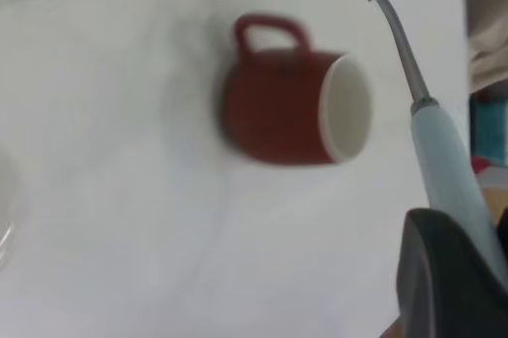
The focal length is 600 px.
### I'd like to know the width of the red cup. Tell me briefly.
Best guess: 4.4 in.

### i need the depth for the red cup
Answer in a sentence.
It's about 16.1 in away.

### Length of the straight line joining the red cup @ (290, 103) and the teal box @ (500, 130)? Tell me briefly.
About 55.0 in, straight-line.

